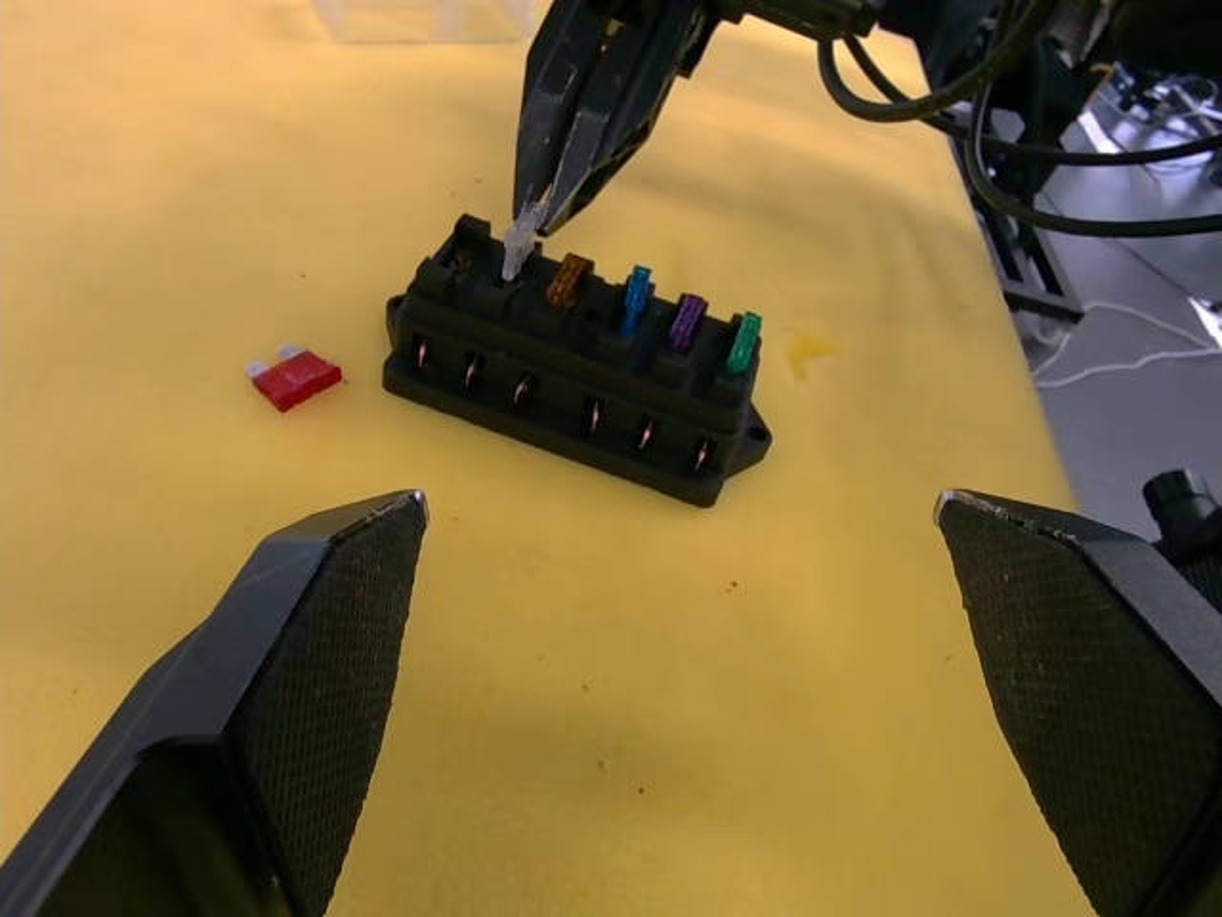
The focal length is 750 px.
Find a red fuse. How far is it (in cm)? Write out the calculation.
Location: (296, 379)
Opposite edges: (260, 391), (322, 357)
Apparent size = sqrt((322 - 260)^2 + (391 - 357)^2) = 71 px
Physical size: about 1.8 cm
Depth = focal length * physical size / apparent size = 750 * 1.8 / 71 = 19.0 cm
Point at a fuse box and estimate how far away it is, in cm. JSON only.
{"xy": [571, 363], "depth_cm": 18.8}
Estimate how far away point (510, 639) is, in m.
0.168
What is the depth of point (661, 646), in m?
0.174
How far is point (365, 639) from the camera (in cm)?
8.0
